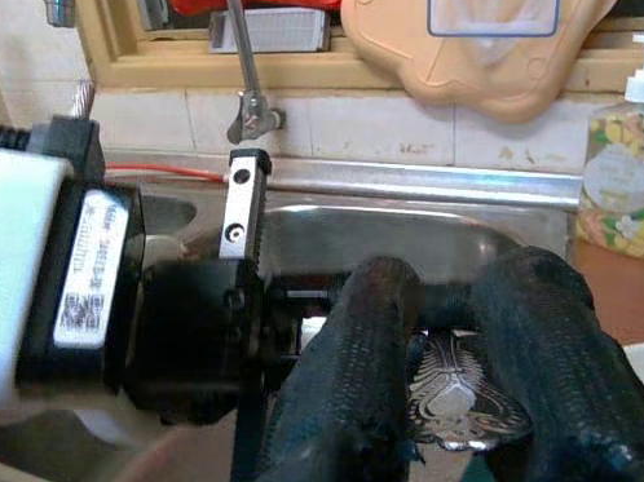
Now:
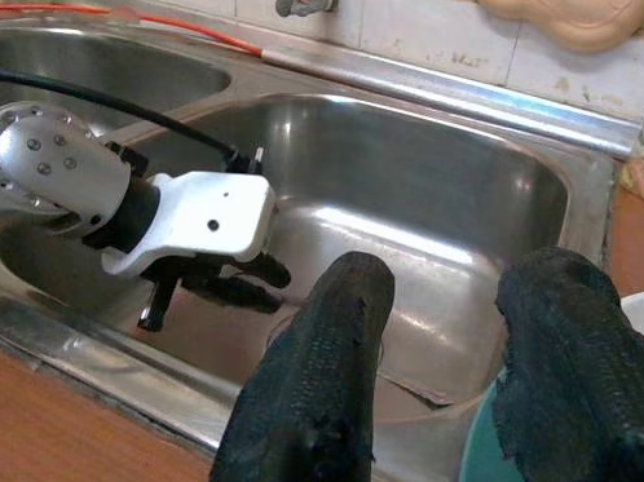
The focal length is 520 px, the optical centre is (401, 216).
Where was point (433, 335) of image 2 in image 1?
hidden
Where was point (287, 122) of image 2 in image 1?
hidden
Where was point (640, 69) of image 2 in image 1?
[572, 126]
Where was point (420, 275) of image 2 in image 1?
hidden
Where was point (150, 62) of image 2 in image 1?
hidden
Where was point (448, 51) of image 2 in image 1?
[395, 143]
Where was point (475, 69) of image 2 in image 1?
[423, 155]
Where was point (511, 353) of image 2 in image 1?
on the gripper
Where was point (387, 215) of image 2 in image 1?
hidden
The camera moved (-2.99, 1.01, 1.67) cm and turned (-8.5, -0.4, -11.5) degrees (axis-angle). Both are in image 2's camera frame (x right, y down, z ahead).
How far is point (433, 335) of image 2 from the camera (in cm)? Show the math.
Match in image 1: hidden, so can't triangulate
Depth ≈ 49.1 cm
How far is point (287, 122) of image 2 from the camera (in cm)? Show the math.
Match in image 1: hidden, so can't triangulate
Depth ≈ 56.9 cm
